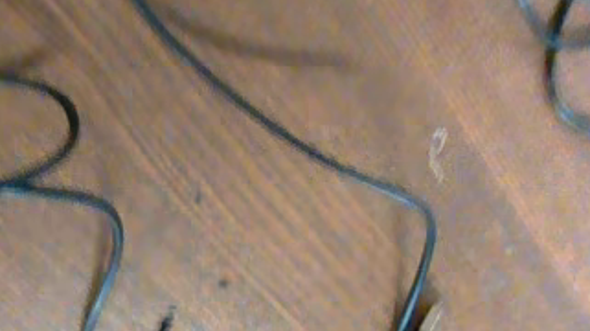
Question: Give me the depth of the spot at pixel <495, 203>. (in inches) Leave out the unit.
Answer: 10.8

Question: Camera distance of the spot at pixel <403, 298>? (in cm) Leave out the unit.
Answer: 26.0

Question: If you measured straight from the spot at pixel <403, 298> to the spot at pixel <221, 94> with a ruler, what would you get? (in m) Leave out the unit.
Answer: 0.117

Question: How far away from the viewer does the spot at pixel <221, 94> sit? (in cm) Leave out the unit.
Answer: 21.2

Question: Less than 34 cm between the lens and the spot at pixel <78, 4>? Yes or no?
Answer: yes

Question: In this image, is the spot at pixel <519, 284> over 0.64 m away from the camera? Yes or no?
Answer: no

